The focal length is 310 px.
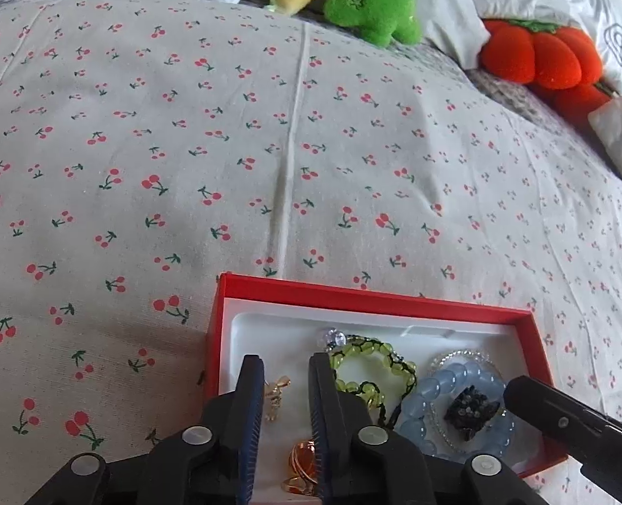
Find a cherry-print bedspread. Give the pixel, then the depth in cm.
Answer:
[141,155], 22.7 cm

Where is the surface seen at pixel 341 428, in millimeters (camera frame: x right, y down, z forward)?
(8, 41, 79)

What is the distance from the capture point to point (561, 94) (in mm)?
629

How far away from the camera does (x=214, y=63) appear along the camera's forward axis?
0.967 ft

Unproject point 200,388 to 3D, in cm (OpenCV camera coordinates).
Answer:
(-5.1, 6.4, 15.8)

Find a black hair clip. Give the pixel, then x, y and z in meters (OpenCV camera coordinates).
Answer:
[470,412], at (0.077, 0.075, 0.149)

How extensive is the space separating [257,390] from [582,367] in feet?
1.008

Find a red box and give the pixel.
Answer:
(369, 297)

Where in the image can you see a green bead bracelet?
(372, 369)

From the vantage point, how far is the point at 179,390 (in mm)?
153

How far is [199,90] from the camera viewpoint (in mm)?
281

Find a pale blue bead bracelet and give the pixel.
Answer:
(430, 409)

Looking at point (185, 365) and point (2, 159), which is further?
point (2, 159)

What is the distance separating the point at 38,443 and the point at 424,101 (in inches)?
16.52

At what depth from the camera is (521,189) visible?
365mm

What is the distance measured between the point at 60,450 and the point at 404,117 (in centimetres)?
36.9

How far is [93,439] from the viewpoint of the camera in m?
0.122

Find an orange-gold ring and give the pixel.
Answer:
(302, 464)

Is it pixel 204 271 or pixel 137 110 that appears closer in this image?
pixel 204 271

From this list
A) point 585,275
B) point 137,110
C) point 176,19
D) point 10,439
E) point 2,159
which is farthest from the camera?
point 585,275

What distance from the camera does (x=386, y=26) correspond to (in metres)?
0.477

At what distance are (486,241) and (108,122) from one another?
32.5 centimetres

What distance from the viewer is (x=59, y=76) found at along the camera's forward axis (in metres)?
0.247
